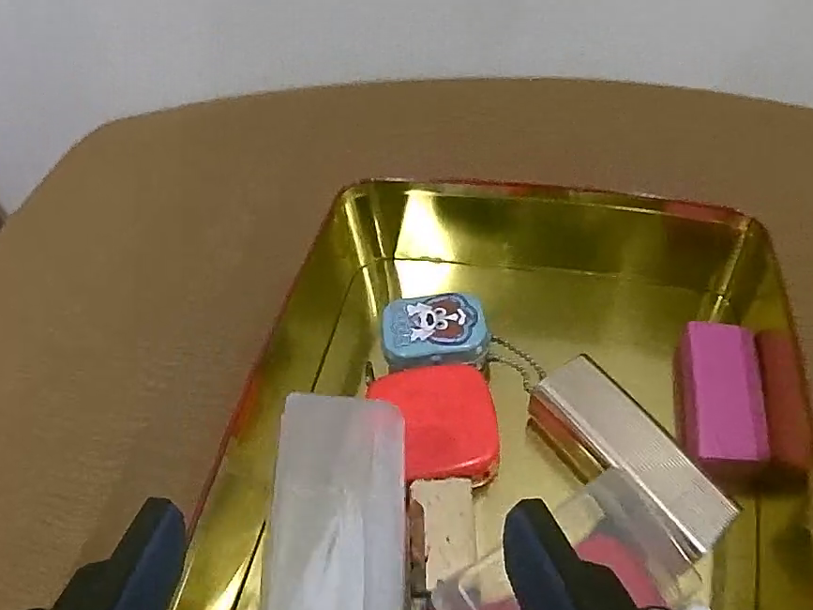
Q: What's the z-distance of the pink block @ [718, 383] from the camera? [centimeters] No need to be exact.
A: approximately 17 centimeters
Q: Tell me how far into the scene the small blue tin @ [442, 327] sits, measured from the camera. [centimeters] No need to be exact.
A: approximately 21 centimeters
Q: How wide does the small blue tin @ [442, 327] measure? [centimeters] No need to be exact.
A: approximately 4 centimeters
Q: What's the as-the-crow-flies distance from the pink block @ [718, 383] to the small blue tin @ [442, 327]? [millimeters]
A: approximately 106 millimeters
